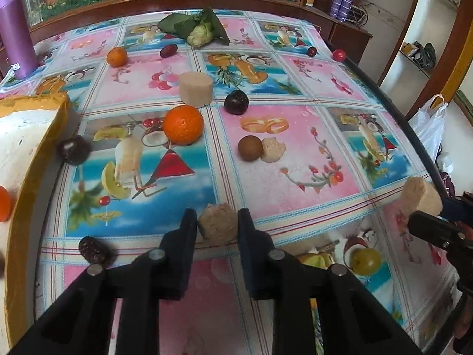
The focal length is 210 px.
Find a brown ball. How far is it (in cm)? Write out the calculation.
Position in the image: (250, 148)
Edges: (247, 135), (252, 161)
Apparent size = √((252 − 247)² + (161 − 135)²) = 26 px
Actual size ≈ 2.2 cm
Depth = focal length × actual size / apparent size = 210 × 2.2 / 26 = 17.8 cm
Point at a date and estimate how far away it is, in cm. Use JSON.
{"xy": [95, 249], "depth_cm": 10.7}
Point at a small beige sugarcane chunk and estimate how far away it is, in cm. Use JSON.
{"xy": [218, 223], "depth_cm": 11.1}
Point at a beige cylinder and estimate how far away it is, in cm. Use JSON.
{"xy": [196, 89], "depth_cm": 19.2}
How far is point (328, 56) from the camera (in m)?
0.371
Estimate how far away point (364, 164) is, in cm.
19.1
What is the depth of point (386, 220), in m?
0.150
